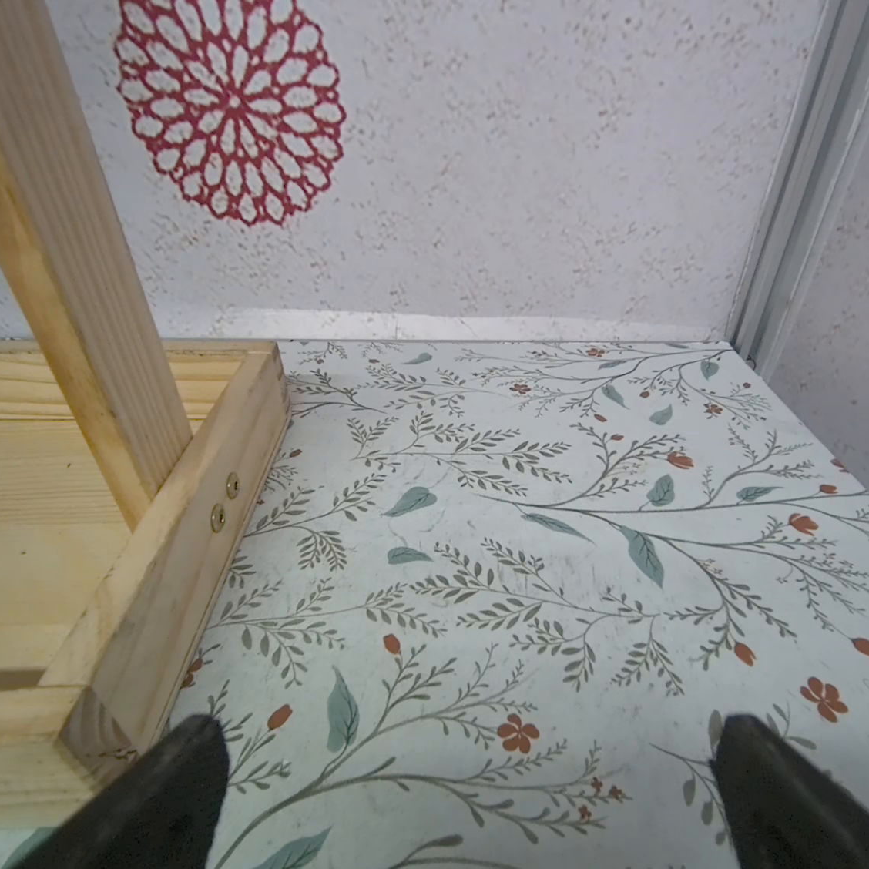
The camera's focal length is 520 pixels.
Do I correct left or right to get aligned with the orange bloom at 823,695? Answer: Relative to the end effector, the orange bloom at 823,695 falls on the right.
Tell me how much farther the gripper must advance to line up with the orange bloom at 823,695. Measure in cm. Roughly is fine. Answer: Along the tool axis, the orange bloom at 823,695 sits beyond the tool tip by 9 cm.
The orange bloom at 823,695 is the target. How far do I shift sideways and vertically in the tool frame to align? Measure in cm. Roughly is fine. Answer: Aligning the claw with the orange bloom at 823,695 in gripper coordinates takes 15 cm right and 10 cm down.
